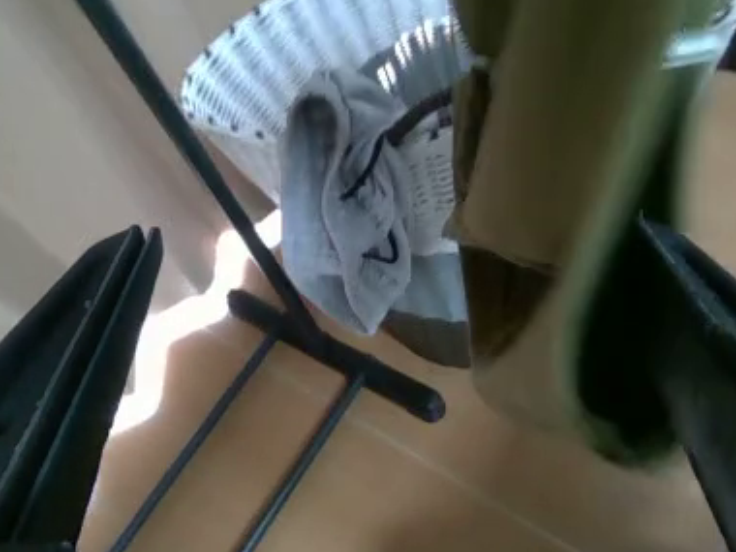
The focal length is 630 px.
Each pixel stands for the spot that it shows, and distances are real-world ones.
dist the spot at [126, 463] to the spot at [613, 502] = 65.0 centimetres.
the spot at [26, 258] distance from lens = 76.0 centimetres.
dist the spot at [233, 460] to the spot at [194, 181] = 40.4 centimetres.
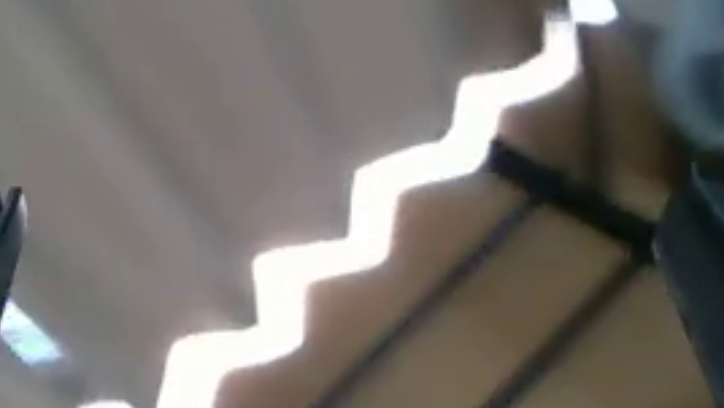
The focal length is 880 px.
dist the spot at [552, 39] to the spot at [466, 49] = 16.7 centimetres.
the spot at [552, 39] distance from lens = 126.5 centimetres.
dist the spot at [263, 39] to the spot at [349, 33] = 12.2 centimetres.
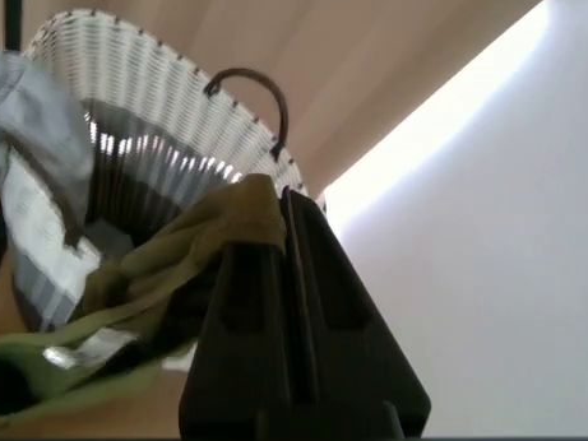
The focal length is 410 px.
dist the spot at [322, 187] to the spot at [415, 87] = 38.8 centimetres.
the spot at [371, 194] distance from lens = 99.1 centimetres.
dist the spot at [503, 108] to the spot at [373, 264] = 40.0 centimetres.
